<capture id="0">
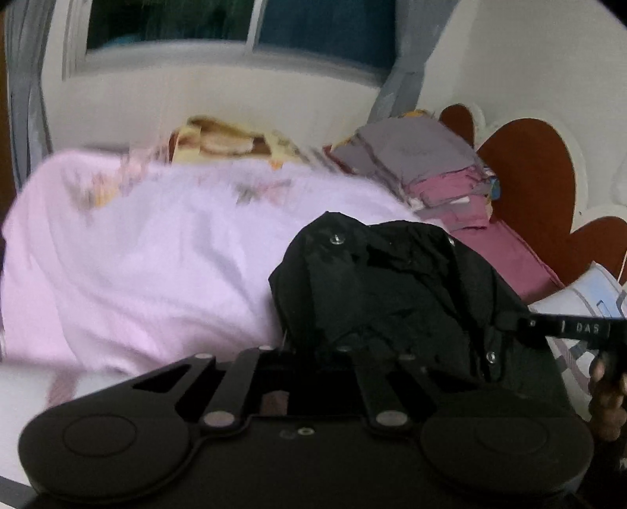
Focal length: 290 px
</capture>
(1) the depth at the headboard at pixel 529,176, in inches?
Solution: Maybe 39.7 inches.
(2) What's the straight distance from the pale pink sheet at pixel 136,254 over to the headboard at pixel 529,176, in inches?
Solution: approx 55.5 inches
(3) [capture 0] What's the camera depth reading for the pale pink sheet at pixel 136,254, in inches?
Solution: 12.0 inches or so.
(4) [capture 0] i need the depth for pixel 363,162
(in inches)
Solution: It's roughly 48.1 inches from the lens.
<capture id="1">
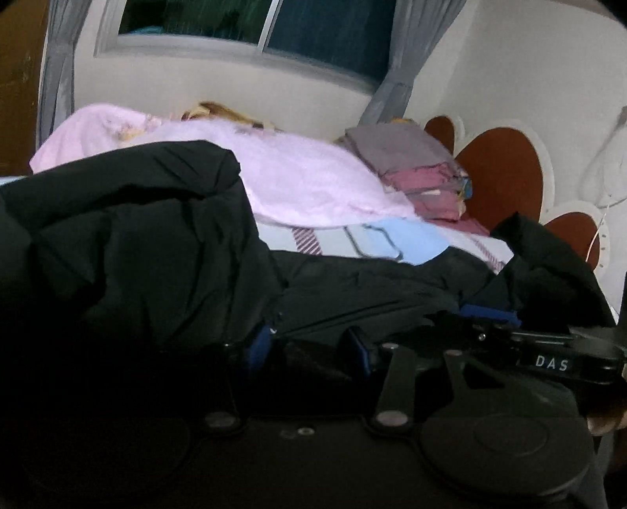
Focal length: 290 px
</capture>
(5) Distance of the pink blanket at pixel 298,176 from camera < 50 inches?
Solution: yep
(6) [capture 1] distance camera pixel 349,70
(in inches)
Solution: About 56.3 inches.
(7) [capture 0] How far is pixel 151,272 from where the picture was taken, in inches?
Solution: It's roughly 10.9 inches from the lens.
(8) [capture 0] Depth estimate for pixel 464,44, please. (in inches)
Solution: About 47.8 inches from the camera.
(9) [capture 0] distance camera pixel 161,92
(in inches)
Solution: I'd estimate 39.8 inches.
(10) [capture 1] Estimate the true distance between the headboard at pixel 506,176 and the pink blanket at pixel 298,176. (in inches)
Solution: My estimate is 46.3 inches.
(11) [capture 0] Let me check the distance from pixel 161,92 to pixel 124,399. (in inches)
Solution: It's about 53.4 inches.
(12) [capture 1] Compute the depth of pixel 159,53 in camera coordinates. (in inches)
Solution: Pixel 159,53 sits about 41.8 inches away.
